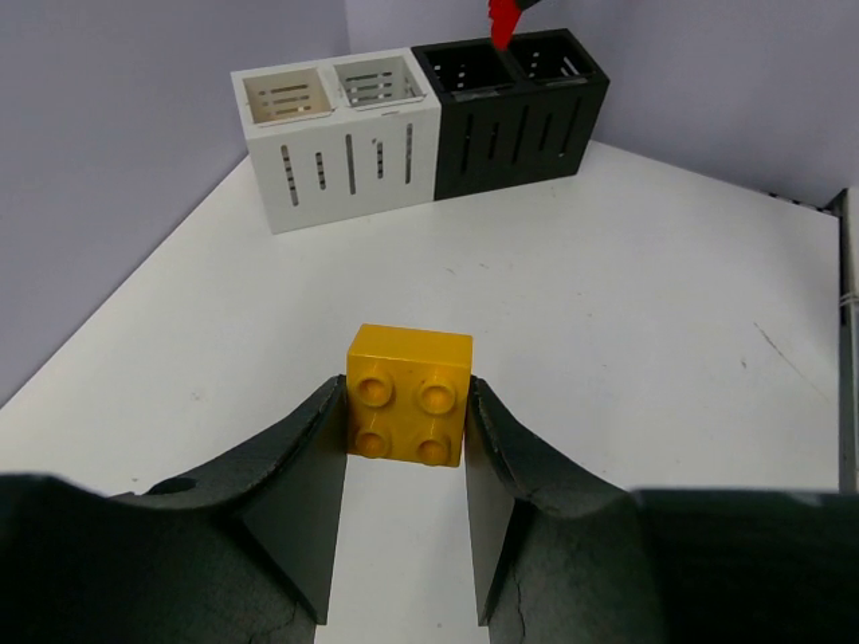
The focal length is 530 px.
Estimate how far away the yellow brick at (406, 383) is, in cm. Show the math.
Physical span ≈ 3.5 cm
Endpoints: (398, 459), (413, 328)
Span in the image = √((413 - 398)² + (459 - 328)²) = 132 px
Depth = focal length · physical span / span in the image = 530 · 3.5 / 132 = 14.1 cm
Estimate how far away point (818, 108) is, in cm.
60.4
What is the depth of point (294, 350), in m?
0.500
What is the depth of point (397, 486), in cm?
43.5
